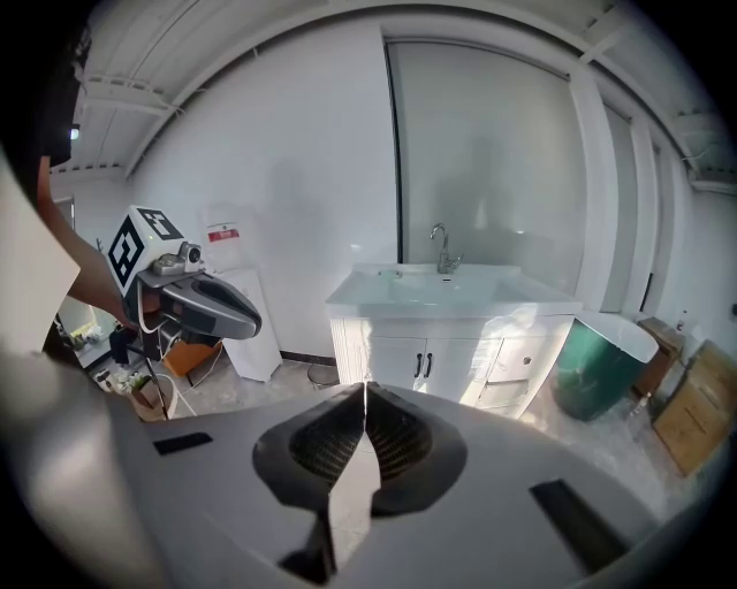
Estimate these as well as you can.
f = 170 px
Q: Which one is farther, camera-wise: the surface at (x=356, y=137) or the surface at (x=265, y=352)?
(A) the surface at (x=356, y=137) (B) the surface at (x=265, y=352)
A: B
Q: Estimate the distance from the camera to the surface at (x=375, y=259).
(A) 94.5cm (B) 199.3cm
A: A
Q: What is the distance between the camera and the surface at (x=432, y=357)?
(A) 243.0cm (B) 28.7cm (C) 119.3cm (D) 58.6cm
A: D
